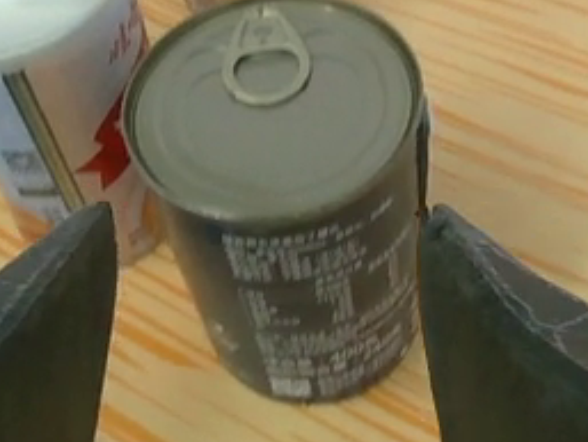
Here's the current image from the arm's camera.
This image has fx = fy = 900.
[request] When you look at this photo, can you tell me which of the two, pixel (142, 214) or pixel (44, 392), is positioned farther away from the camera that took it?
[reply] pixel (142, 214)
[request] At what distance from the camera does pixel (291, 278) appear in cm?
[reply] 22.1
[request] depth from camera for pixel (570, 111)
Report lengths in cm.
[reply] 32.9
